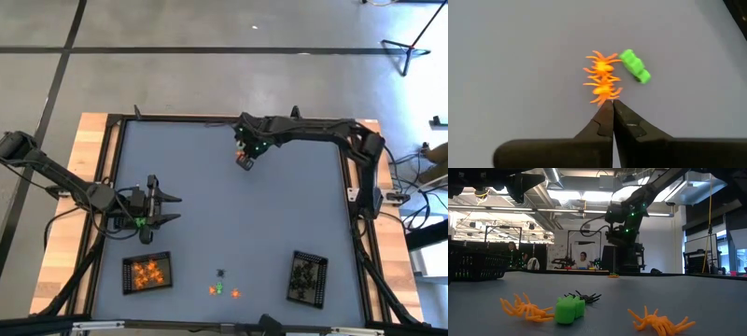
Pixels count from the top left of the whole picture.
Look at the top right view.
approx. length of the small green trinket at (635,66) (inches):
1.5
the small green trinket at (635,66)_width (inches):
0.6
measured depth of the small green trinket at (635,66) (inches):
5.3
